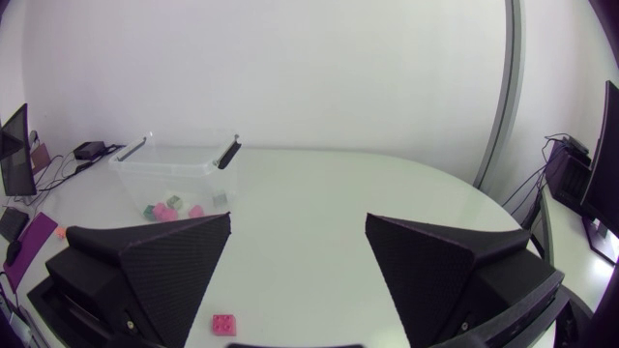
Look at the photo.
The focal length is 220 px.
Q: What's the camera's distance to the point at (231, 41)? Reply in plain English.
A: 622 millimetres from the camera.
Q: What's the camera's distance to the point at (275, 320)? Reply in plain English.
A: 270 millimetres from the camera.
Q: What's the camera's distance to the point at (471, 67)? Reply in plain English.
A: 570 millimetres from the camera.
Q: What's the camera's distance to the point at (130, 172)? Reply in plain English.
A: 346 millimetres from the camera.
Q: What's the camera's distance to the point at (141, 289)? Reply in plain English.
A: 40 millimetres from the camera.
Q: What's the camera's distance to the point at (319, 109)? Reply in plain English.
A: 720 millimetres from the camera.
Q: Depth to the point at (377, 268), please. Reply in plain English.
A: Around 352 millimetres.
